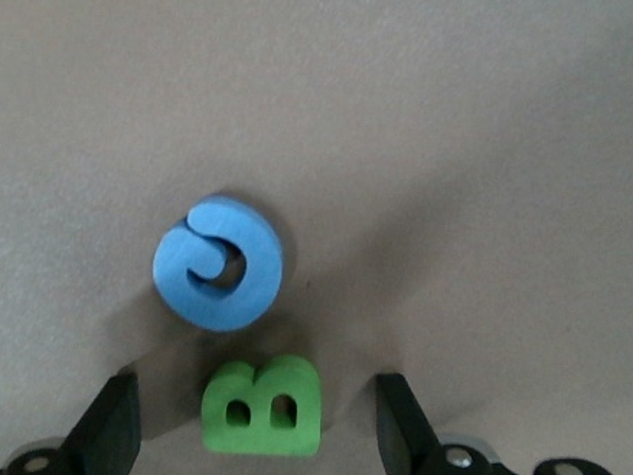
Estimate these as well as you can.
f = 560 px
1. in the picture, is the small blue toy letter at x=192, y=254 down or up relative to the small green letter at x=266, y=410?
up
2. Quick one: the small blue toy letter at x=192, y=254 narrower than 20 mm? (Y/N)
N
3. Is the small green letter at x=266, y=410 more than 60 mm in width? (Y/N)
N
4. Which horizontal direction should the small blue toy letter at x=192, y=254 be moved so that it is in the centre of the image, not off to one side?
right
